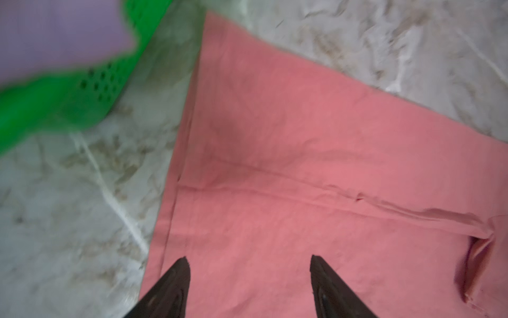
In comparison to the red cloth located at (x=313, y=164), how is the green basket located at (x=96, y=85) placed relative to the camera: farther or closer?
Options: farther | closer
closer
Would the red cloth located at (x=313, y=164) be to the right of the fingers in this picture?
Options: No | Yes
Yes
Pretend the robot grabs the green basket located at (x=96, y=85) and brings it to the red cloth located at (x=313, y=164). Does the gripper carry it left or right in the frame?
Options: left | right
right
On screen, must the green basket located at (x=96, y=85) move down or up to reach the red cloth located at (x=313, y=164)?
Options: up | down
down
